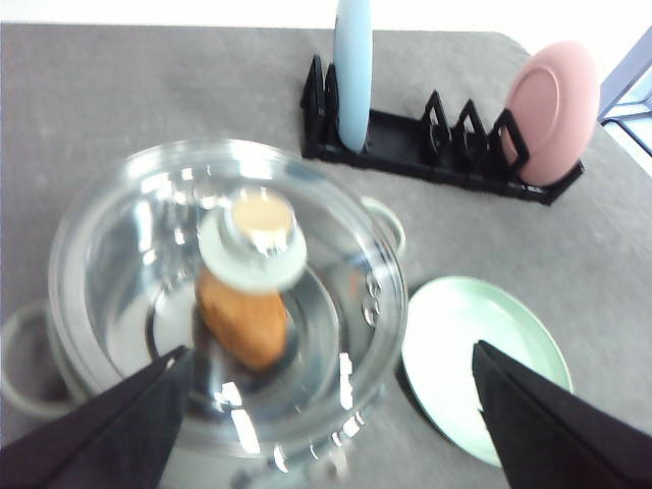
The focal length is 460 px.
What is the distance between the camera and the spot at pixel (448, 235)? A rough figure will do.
63 centimeters
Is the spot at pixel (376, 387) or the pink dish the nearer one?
the spot at pixel (376, 387)
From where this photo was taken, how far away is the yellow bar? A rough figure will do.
I can't find the yellow bar in this picture.
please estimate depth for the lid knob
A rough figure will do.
28 centimeters
